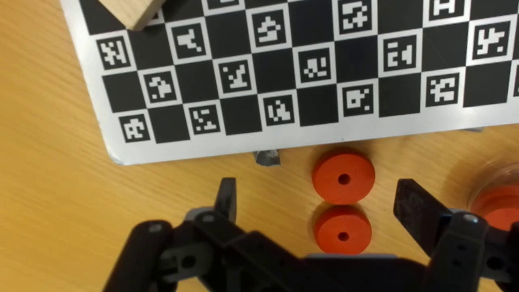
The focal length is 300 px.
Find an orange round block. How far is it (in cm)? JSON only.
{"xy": [343, 226], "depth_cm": 19.2}
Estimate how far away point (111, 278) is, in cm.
8.5
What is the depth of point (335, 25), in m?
0.14
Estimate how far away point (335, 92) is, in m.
0.15
